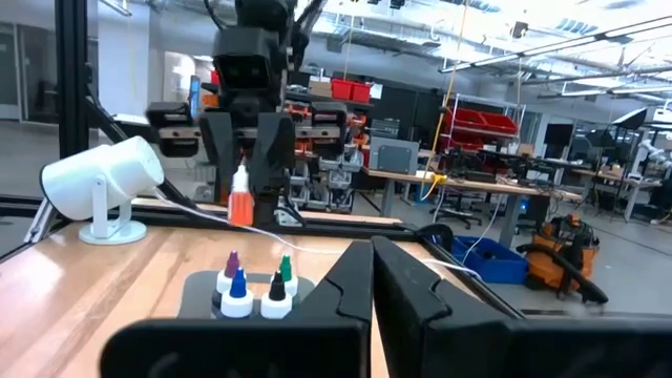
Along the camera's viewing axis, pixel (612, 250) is 3.75 m out.
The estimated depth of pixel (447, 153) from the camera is 2.83 m.
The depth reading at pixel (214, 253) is 0.60 m.
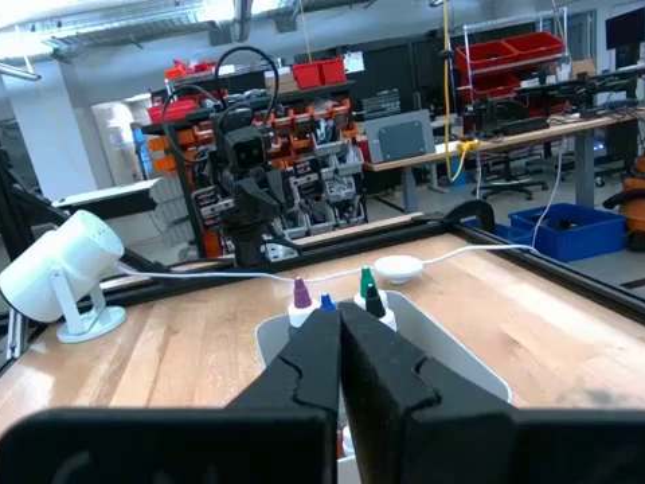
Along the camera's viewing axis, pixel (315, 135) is 2.21 m out.
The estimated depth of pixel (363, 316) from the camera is 0.09 m.
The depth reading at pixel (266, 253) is 0.78 m.
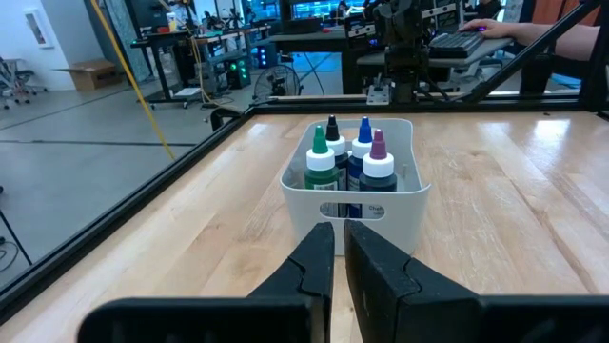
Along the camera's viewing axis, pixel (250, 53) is 4.58 m out.
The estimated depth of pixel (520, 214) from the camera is 0.36 m.
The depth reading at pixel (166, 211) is 0.42 m.
